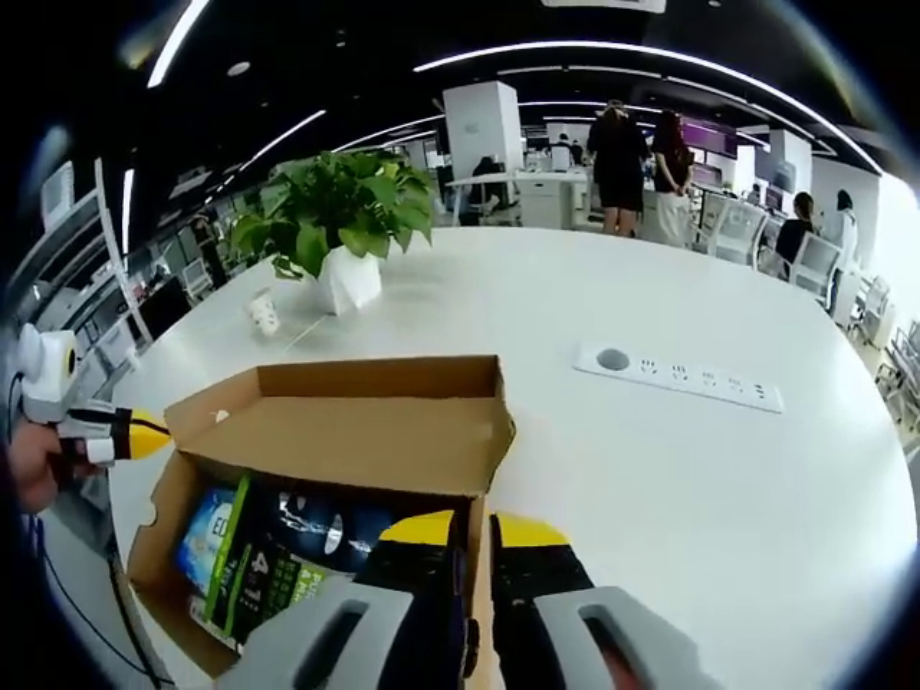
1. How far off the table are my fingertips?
4.0 in
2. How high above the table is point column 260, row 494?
2.9 in
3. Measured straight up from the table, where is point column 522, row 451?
0.0 in
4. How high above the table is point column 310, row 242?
6.5 in
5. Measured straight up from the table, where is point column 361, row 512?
2.9 in
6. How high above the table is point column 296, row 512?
2.9 in
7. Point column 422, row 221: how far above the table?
5.4 in
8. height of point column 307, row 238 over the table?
6.8 in
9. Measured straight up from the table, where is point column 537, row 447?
0.0 in
